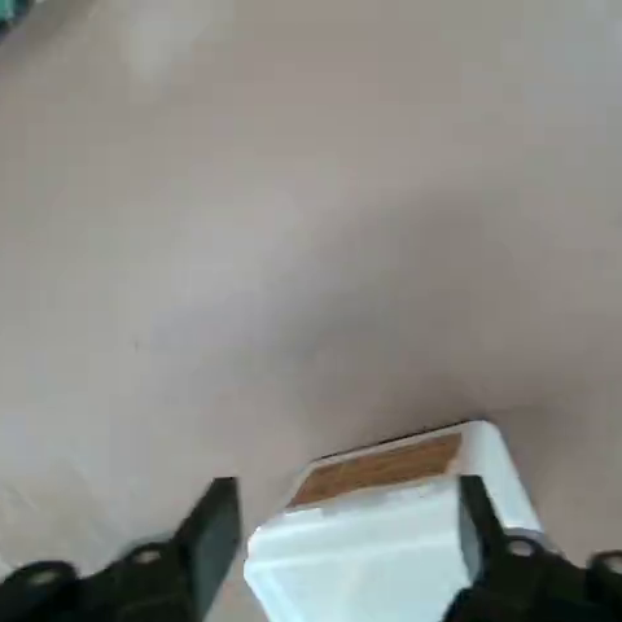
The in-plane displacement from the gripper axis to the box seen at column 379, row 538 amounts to 7 millimeters to the right and 128 millimeters down.
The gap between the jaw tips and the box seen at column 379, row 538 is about 226 millimeters.
